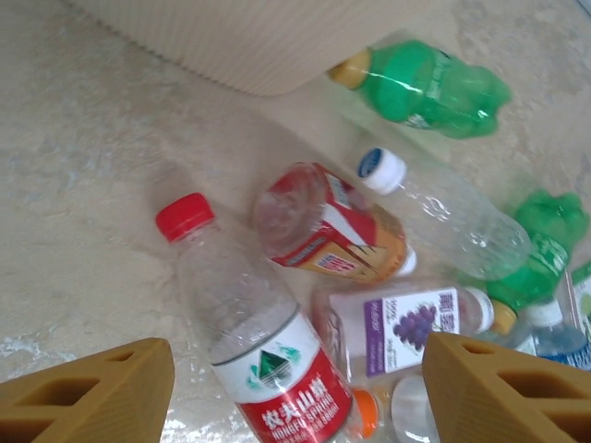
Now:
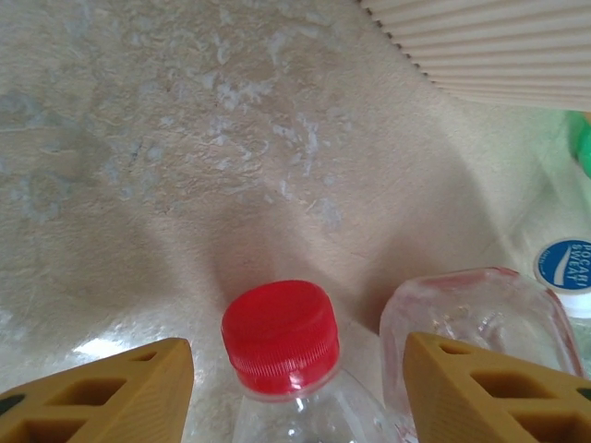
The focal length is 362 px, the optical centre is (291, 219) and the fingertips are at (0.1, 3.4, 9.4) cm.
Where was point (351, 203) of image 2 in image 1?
[220, 162]
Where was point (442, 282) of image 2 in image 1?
[276, 185]
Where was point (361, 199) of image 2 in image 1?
[226, 159]
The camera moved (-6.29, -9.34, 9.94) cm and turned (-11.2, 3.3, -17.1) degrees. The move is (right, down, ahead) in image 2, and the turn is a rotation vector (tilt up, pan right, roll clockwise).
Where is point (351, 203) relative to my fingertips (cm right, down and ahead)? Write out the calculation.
Same point in image 1: (220, 162)
Lens distortion: small
Corrected for the turn = (220, 162) rotated by (11.2, -3.3, 17.1) degrees = (226, 63)
Parallax in y = 63 − 203 = -140 px
Pixels from centre = 63 − 219 = -156 px
Depth = (focal length × move down − pixels from centre × move ahead) / parallax = (362 × (-9.34) − (-156) × 9.94) / (-140) = (-3381.08 − (-1550.64)) / (-140) = -1830.44 / (-140) = 13.1 cm
Right of the camera = (x − centre x) × depth / focal length = (351 − 291) × 13.1 / 362 = 2.2 cm
Down from the camera = (y − centre y) × depth / focal length = (203 − 219) × 13.1 / 362 = -0.6 cm
From the fingertips = (right, down, depth) − fingertips = (2.2, -0.6, 13.1) − (0.1, 3.4, 9.4) = (2.1, -4.0, 3.7) cm
Would closing now pinch that exact spot? no
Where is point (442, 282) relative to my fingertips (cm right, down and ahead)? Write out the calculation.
Same point in image 1: (276, 185)
Lens distortion: small
Corrected for the turn = (276, 185) rotated by (11.2, -3.3, 17.1) degrees = (276, 106)
Parallax in y = 106 − 282 = -176 px
Pixels from centre = 106 − 219 = -113 px
Depth = (focal length × move down − pixels from centre × move ahead) / parallax = (362 × (-9.34) − (-113) × 9.94) / (-176) = (-3381.08 − (-1123.22)) / (-176) = -2257.86 / (-176) = 12.8 cm
Right of the camera = (x − centre x) × depth / focal length = (442 − 291) × 12.8 / 362 = 5.3 cm
Down from the camera = (y − centre y) × depth / focal length = (282 − 219) × 12.8 / 362 = 2.2 cm
From the fingertips = (right, down, depth) − fingertips = (5.3, 2.2, 12.8) − (0.1, 3.4, 9.4) = (5.2, -1.2, 3.4) cm
Would closing now pinch that exact spot? no
